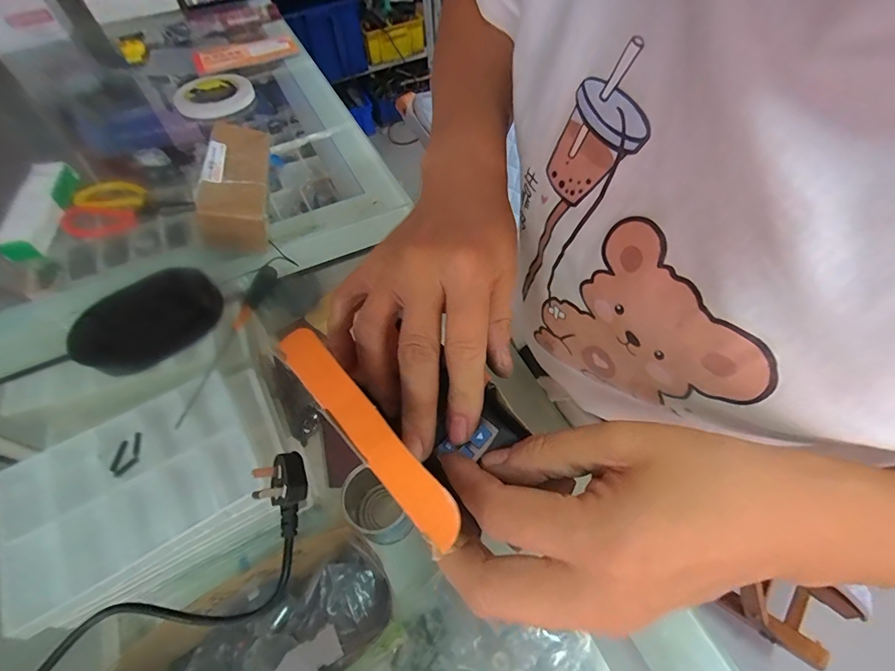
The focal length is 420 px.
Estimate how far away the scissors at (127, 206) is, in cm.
56.4
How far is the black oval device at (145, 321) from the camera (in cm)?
37.8
